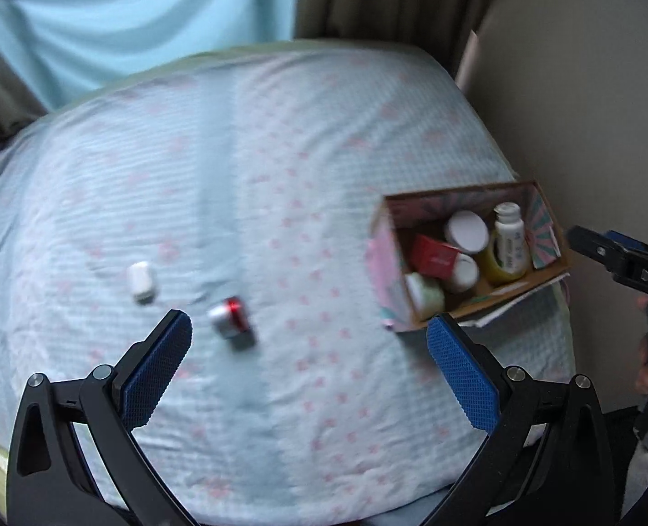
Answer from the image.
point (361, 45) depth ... 24 in.
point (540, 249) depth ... 16 in.
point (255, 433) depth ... 13 in.
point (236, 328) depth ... 14 in.
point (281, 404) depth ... 14 in.
